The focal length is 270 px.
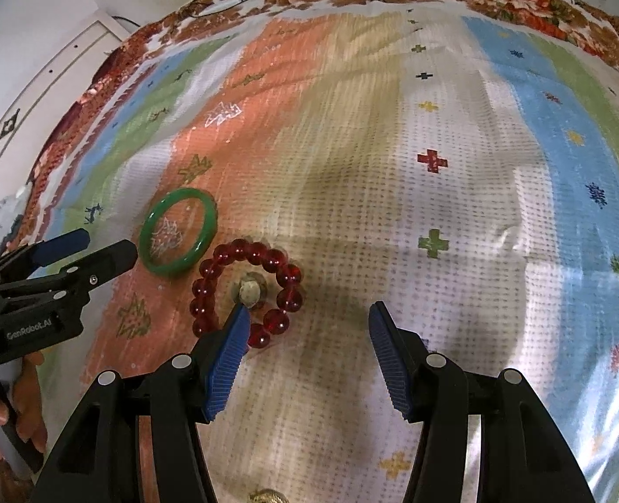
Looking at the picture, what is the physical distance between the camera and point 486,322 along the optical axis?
0.107 meters

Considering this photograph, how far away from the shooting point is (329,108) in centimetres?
19.9

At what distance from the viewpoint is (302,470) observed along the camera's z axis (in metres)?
0.103

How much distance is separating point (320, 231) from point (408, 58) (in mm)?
215

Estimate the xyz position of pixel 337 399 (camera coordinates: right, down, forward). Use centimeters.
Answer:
(1.3, 7.1, 11.5)

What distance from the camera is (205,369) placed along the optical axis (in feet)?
0.242

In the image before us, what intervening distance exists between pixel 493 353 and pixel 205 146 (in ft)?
0.864

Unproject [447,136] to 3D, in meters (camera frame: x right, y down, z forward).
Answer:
(0.094, -0.078, 0.156)

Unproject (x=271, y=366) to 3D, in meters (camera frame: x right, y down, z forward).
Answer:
(-0.020, 0.059, 0.130)

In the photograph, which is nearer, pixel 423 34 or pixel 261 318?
pixel 261 318

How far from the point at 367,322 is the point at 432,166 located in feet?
0.335

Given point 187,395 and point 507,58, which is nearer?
point 187,395

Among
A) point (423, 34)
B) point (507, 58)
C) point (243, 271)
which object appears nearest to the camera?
point (243, 271)

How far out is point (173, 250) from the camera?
183mm

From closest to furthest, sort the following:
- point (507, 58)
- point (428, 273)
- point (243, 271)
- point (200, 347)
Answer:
point (200, 347), point (428, 273), point (243, 271), point (507, 58)

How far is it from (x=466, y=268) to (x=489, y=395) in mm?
74

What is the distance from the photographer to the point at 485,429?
52 mm

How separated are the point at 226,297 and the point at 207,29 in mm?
643

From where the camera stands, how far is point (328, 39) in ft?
0.849

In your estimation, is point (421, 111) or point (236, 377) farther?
point (421, 111)

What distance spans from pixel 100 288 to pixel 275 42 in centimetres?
36.1

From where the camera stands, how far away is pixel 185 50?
407 millimetres

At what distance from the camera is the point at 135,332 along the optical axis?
0.524ft
